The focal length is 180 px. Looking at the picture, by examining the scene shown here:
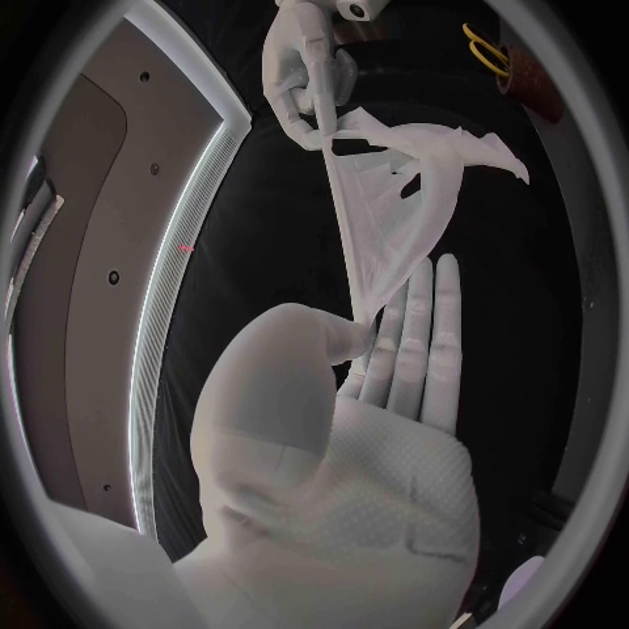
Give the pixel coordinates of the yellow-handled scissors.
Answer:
(486, 54)

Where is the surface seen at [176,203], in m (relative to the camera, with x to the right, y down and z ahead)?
(-0.959, -0.611, 0.902)

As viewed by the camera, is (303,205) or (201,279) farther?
(201,279)

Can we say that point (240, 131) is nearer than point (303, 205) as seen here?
No

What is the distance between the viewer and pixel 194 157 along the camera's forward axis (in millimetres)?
878

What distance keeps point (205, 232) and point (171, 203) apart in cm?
30.3

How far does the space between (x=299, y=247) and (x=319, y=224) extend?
0.101 meters

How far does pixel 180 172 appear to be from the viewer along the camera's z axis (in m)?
0.839

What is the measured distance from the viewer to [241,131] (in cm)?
105.8

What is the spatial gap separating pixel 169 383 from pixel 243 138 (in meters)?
1.611

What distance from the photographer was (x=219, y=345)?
78.1cm

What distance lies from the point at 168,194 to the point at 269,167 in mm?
711

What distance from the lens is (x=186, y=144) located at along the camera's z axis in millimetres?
790

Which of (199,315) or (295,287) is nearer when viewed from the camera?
(295,287)

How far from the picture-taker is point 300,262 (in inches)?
25.34

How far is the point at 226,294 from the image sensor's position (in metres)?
0.813

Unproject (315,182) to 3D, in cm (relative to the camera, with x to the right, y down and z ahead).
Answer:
(-0.7, -45.6, 68.5)

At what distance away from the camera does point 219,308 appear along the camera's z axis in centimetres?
82.2
